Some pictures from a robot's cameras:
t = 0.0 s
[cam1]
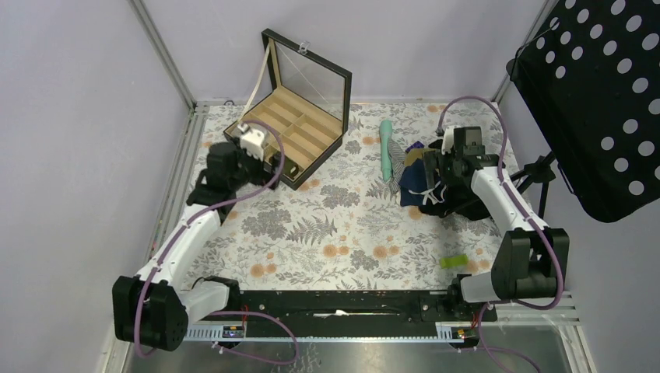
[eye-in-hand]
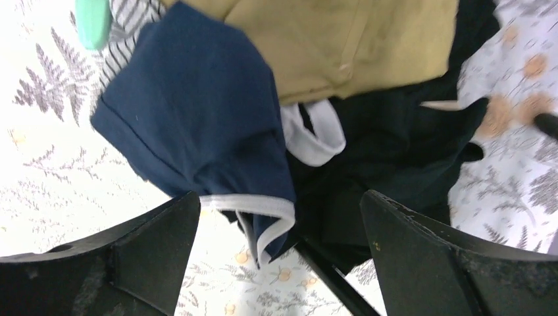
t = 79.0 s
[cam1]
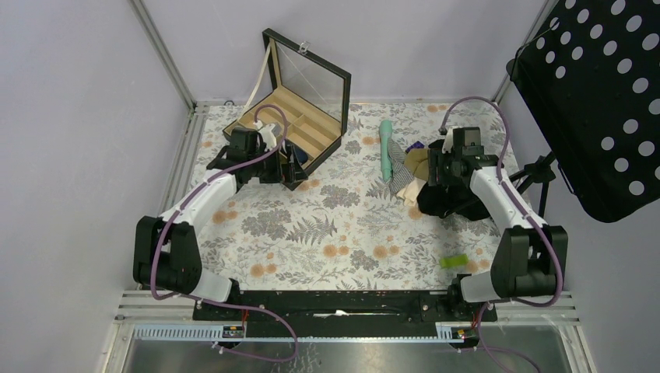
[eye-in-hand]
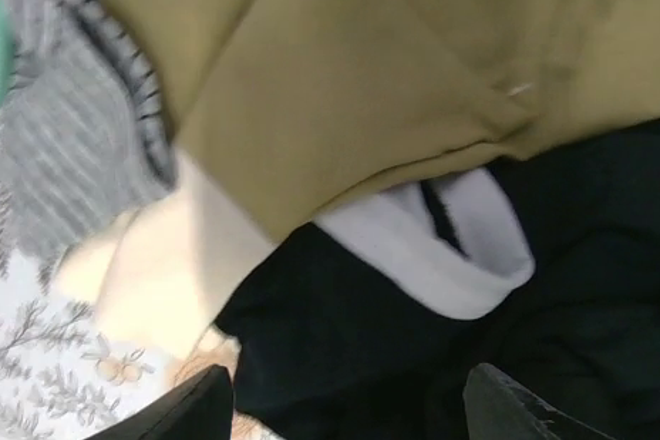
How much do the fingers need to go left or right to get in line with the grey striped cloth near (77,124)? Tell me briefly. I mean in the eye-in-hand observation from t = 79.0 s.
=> 8.4 cm to the left or so.
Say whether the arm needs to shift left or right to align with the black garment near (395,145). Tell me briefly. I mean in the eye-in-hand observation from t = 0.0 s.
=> From what I can see, right.
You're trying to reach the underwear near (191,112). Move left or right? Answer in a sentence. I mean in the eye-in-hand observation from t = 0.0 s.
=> I'm going with left.
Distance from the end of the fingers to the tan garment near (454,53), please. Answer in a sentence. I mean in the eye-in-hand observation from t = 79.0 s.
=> The gap is 11.2 cm.
